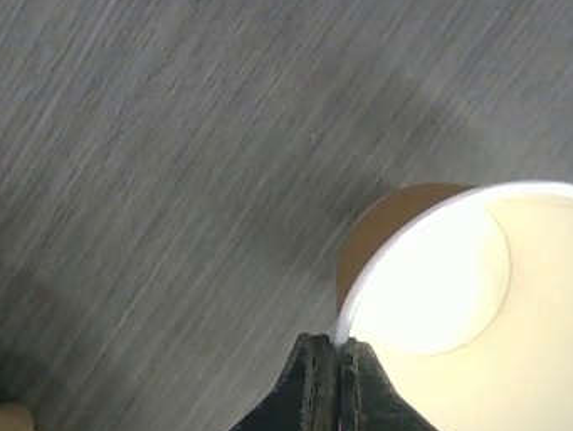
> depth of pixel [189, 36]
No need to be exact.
10in
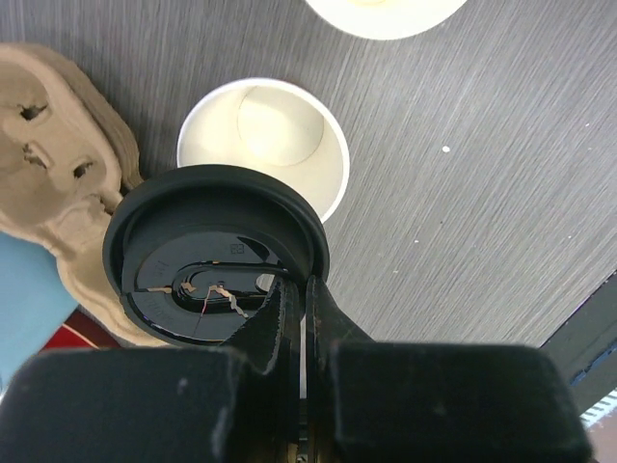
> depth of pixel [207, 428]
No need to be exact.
1in
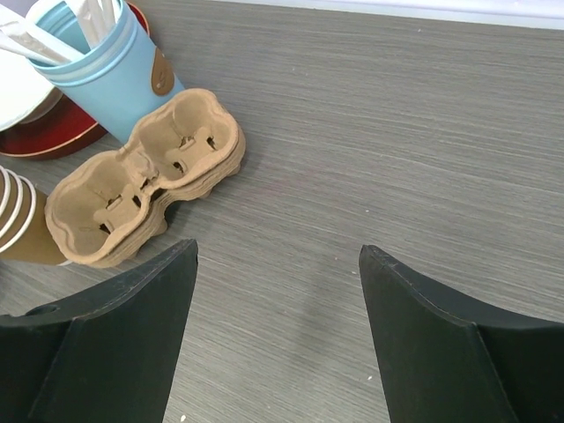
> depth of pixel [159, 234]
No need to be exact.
15in
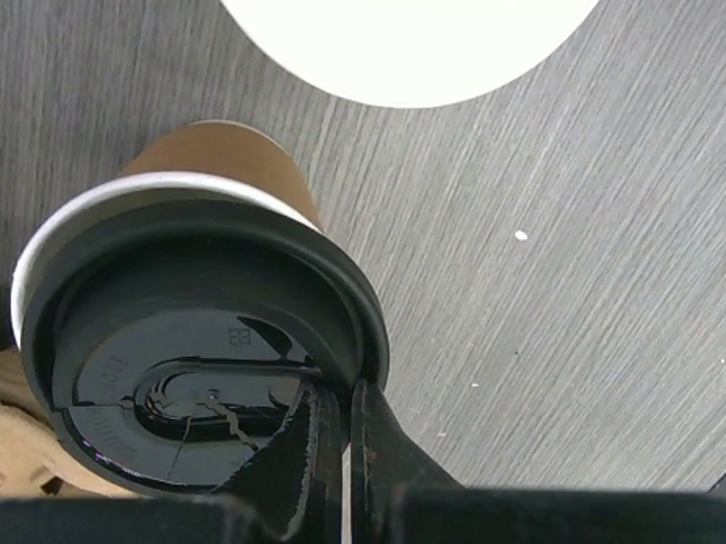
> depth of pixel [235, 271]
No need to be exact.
5in
